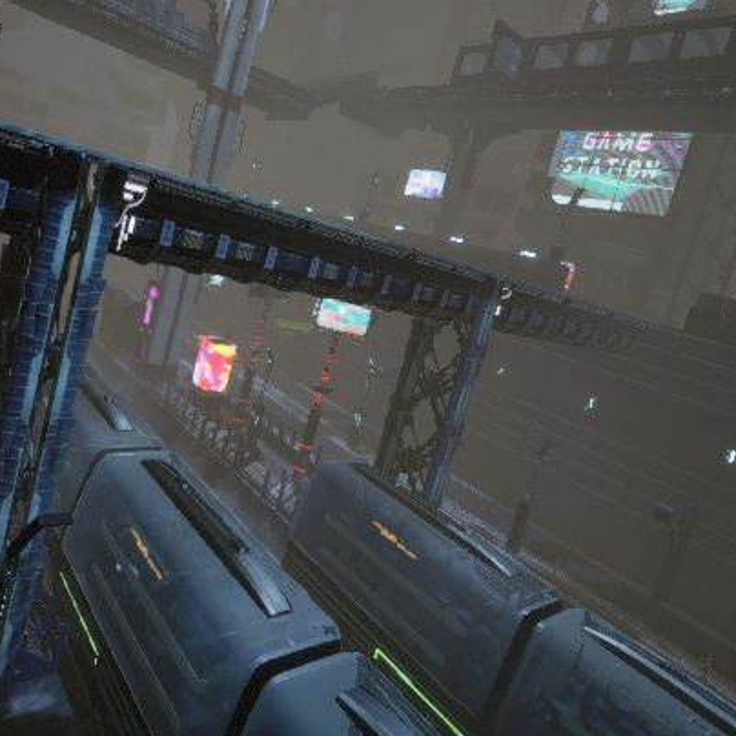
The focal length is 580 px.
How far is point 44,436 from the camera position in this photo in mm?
11983

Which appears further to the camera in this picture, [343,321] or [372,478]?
[343,321]

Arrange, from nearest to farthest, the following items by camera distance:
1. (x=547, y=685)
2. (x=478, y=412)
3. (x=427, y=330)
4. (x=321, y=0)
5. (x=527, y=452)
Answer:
(x=547, y=685) < (x=427, y=330) < (x=527, y=452) < (x=478, y=412) < (x=321, y=0)

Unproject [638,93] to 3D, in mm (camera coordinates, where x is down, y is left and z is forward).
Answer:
(-14786, -14427, 30414)

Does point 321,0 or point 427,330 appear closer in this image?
point 427,330

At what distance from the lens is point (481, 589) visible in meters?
17.1

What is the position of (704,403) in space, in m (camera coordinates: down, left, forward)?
(1.45, -15.27, 27.28)

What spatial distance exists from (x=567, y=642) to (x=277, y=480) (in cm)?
1512

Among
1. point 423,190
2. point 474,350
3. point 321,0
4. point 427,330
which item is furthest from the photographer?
point 321,0

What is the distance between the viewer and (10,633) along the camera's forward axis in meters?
12.9

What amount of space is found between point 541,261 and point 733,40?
1380cm

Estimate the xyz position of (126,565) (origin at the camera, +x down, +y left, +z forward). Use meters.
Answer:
(4.30, 5.38, 13.21)

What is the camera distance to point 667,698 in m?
20.8

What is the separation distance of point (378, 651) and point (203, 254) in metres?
11.4

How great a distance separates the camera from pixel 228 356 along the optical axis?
44.8 metres

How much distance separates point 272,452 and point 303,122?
185 feet

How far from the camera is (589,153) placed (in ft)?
139

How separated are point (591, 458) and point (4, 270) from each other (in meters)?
27.4

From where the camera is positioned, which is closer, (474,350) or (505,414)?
(474,350)

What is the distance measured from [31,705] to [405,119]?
44600 millimetres

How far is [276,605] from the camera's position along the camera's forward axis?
10907mm

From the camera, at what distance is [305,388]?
47.2 m

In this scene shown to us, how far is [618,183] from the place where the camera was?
4083 centimetres
